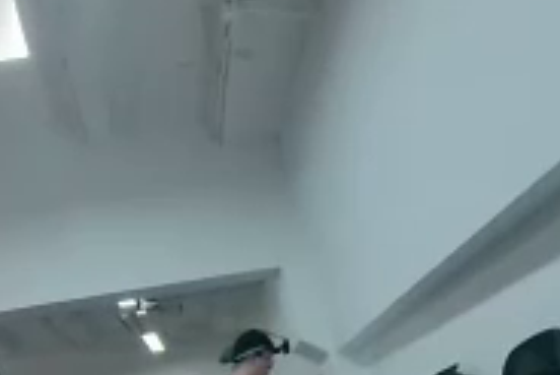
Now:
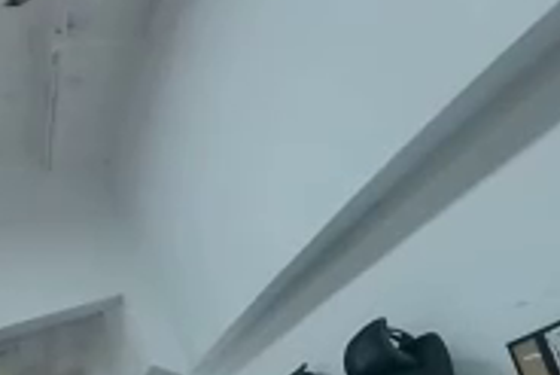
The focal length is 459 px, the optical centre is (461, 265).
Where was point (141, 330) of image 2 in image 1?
[293, 305]
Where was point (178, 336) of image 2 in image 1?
[329, 315]
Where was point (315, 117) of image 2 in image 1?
[497, 85]
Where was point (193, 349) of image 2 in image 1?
[342, 329]
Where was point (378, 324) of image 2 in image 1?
[551, 335]
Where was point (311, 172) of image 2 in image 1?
[489, 149]
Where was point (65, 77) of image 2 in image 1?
[236, 49]
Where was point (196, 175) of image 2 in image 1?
[362, 151]
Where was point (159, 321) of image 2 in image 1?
[313, 298]
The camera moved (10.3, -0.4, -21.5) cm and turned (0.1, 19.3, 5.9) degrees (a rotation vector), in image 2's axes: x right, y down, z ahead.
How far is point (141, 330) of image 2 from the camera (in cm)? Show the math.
In image 1: (293, 305)
Lens distortion: too large to triangulate
Depth by eye: about 238.5 cm
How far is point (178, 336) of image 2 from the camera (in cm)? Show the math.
In image 1: (329, 315)
Lens distortion: too large to triangulate
Depth by eye: about 241.3 cm
